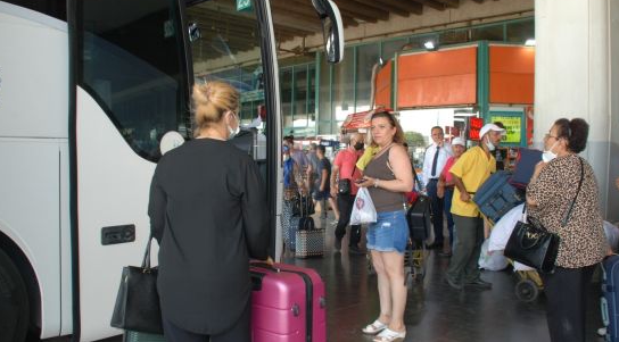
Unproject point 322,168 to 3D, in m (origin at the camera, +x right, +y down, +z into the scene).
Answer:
(0.31, -0.05, 13.04)

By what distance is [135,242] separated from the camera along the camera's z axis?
3.76 metres

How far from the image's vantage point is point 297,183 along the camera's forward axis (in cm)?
955

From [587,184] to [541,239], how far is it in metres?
0.45

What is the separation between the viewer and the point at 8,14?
3.29 m

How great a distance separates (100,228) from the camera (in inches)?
141

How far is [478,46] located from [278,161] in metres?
12.9

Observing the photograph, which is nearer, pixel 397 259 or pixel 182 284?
pixel 182 284

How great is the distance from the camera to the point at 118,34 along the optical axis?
376 cm

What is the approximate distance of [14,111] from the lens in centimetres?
326

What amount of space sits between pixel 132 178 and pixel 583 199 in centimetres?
297

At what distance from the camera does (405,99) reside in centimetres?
1724

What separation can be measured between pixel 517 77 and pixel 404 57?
3.41 m

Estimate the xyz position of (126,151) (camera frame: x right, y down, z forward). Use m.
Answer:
(-1.25, -0.13, 3.71)

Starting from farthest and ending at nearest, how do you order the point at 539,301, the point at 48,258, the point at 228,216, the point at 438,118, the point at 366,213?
the point at 438,118, the point at 539,301, the point at 366,213, the point at 48,258, the point at 228,216

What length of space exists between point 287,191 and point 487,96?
28.9 feet

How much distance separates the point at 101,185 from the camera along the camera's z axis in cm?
357

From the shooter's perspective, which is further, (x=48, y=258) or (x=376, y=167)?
(x=376, y=167)

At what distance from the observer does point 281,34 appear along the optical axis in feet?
66.6

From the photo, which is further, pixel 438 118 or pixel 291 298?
pixel 438 118

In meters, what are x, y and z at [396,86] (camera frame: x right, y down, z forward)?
(2.77, -2.69, 17.59)

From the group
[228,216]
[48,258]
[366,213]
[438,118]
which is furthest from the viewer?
[438,118]

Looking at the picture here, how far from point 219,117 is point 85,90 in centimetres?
157
